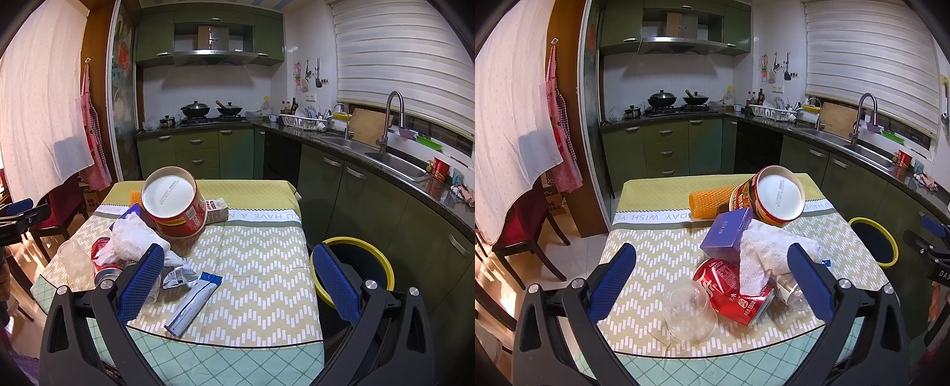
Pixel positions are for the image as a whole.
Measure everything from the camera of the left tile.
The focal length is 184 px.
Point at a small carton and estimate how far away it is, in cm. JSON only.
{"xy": [217, 209], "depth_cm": 43.1}
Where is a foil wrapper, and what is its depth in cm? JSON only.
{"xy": [178, 276], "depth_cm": 24.9}
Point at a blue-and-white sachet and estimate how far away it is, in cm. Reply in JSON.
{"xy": [193, 300], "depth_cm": 22.7}
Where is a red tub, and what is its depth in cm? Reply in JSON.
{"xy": [174, 205], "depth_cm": 31.3}
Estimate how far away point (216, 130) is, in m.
1.827
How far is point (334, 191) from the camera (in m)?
0.920
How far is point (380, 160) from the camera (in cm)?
70.9
